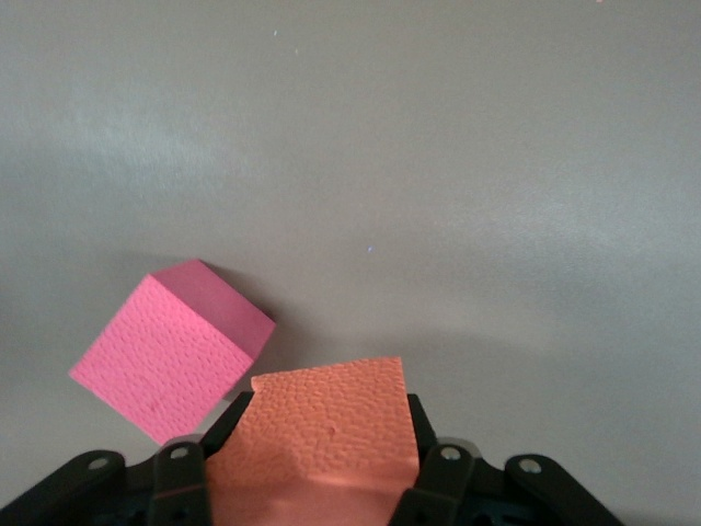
1. How far would I have to move to get from the pink block located at [174, 355] to the spot at pixel [195, 379] in a straight line, in inches? Leave out the unit.
0.6
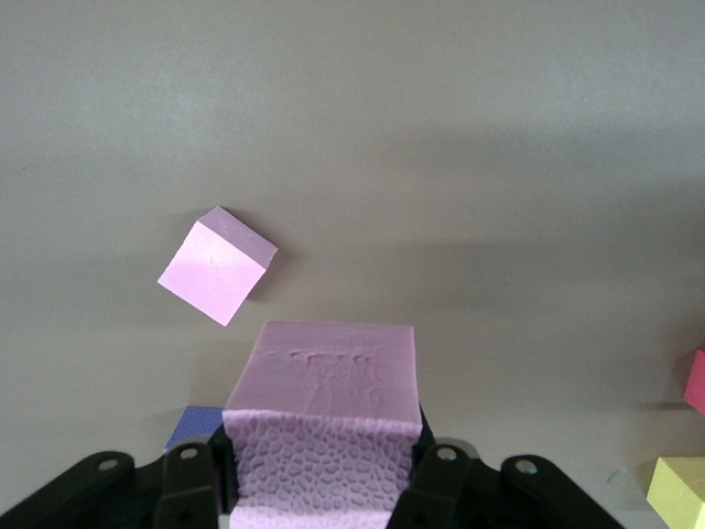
2. How far would I have to move to get from the pink block located at [325, 424] to the spot at pixel [379, 88] in a straight line, in inches? Leave out the unit.
11.4
